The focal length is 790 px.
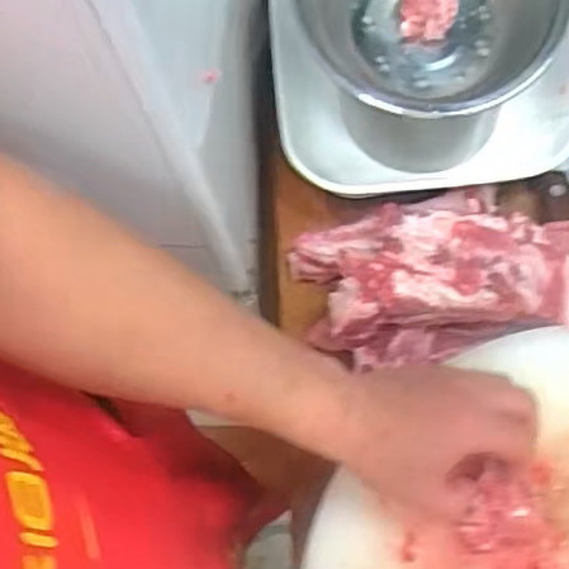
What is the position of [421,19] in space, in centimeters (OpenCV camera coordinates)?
(10.5, -19.5, 61.1)

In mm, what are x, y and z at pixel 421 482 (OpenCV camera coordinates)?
(85, 123, 471)

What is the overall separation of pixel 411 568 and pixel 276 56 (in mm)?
430

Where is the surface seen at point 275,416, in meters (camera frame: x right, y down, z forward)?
(-0.004, 0.077, 0.449)

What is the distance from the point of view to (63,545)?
307 millimetres

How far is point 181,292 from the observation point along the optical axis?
0.428 metres

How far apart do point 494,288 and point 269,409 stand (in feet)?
0.711

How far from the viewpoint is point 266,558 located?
4.175ft

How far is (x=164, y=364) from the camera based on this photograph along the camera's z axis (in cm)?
41.5

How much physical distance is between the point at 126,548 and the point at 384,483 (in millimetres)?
181

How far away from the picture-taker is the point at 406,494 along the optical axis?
1.576 ft

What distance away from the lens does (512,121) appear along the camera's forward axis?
671 millimetres

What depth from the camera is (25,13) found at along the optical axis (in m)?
0.344

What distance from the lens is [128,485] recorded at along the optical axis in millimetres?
407

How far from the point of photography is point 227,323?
1.445 feet
